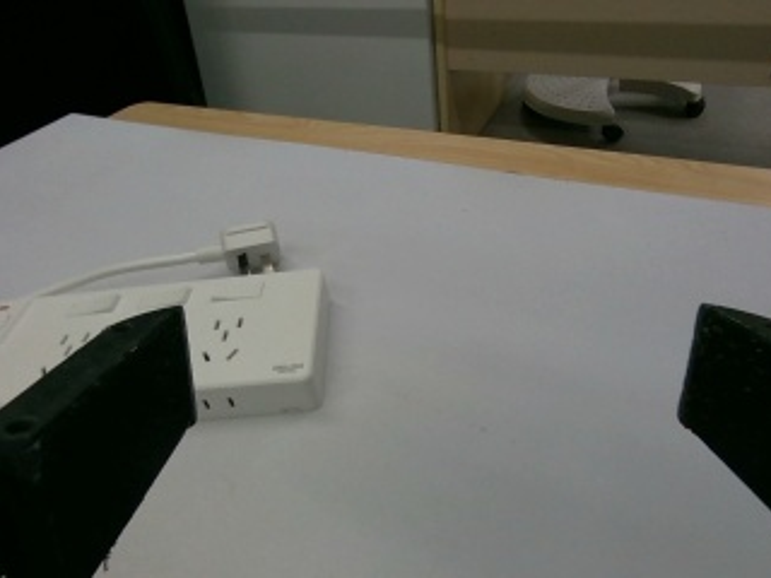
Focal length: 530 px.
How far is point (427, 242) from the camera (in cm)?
36.5
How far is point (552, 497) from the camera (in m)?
0.22
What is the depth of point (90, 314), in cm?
30.3
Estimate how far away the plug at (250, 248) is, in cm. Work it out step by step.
Physical span ≈ 3.3 cm
Endpoints: (225, 251), (278, 245)
Span in pixels = √((278 − 225)² + (251 − 245)²) = 53 px
Distance = focal length × physical span ÷ span in pixels = 530 × 3.3 ÷ 53 = 33.0 cm
